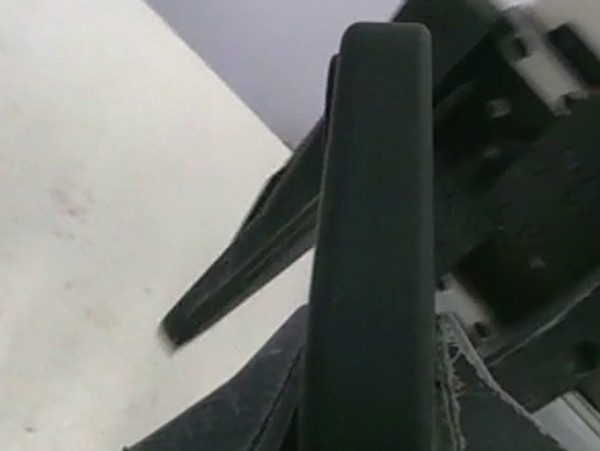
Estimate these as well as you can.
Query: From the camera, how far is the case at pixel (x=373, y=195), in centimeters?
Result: 9.4
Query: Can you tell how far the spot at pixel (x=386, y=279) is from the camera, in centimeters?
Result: 8.6
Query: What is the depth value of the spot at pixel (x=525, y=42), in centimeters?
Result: 22.2
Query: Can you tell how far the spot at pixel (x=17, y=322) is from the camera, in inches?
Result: 19.4
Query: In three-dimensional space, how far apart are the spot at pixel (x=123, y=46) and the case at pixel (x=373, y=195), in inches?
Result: 25.2
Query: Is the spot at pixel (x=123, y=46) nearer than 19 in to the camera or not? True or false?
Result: false
